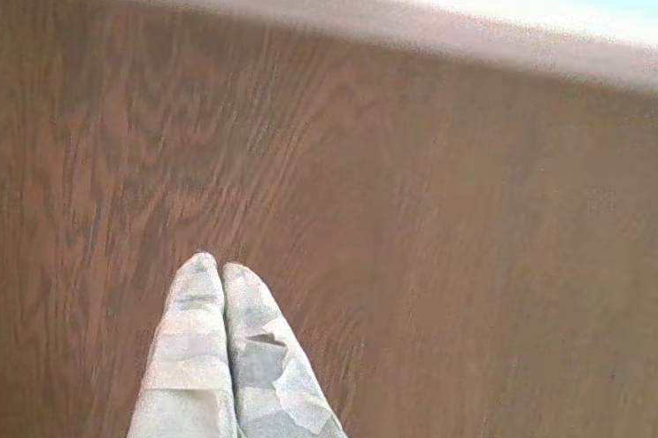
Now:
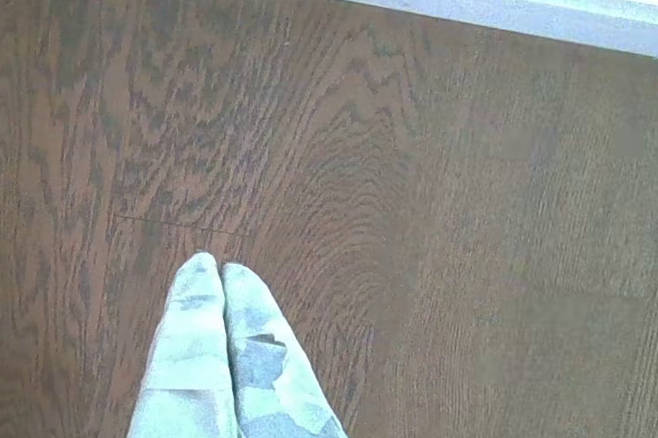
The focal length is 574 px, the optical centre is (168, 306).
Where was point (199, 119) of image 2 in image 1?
[194, 141]
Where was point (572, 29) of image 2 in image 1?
[542, 58]
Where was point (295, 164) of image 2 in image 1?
[285, 183]
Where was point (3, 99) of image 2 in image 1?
[9, 123]
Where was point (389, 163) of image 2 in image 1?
[374, 182]
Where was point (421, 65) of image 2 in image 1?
[403, 91]
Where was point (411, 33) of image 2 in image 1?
[392, 61]
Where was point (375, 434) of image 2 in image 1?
out of view
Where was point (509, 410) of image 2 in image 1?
[496, 419]
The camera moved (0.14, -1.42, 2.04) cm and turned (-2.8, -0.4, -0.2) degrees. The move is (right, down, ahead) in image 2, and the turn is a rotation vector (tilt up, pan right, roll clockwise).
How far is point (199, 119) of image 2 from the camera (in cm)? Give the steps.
Match in image 1: (194, 141)
Lens distortion: small
Corrected for the turn = (194, 141) rotated by (2.8, 0.4, 0.2) degrees = (199, 110)
Parallax in y = 110 − 119 = -9 px, too small to triangulate
Depth ≈ 50.8 cm
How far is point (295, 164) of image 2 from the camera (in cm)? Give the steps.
Match in image 1: (285, 183)
Lens distortion: small
Corrected for the turn = (285, 183) rotated by (2.8, 0.4, 0.2) degrees = (291, 154)
Parallax in y = 154 − 164 = -10 px
Pixels from centre = 154 − 306 = -152 px
Depth = (focal length × move down − pixels from centre × move ahead) / parallax = (574 × (-1.42) − (-152) × 2.04) / (-10) = (-815.08 − (-310.08)) / (-10) = -505 / (-10) = 50.5 cm
